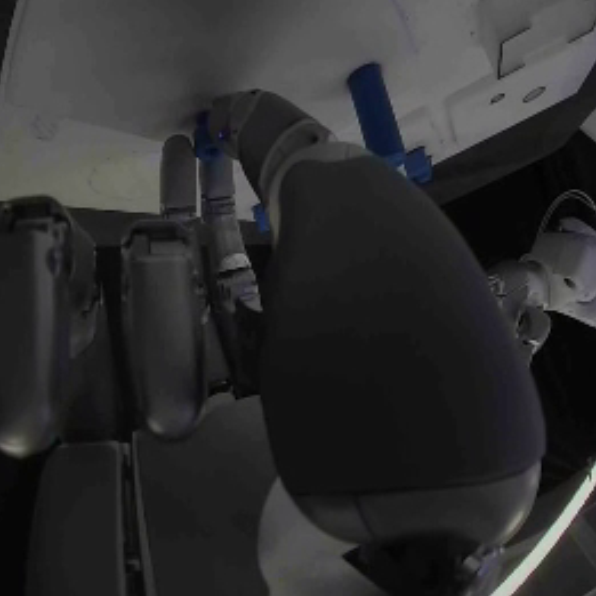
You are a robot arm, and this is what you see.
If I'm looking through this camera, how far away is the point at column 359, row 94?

115 millimeters

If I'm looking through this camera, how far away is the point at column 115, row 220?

232 millimeters

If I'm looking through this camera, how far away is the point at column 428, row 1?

97 millimeters

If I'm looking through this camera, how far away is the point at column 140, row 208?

223 millimeters

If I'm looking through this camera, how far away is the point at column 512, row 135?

335 millimeters

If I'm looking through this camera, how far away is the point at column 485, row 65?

152 millimeters

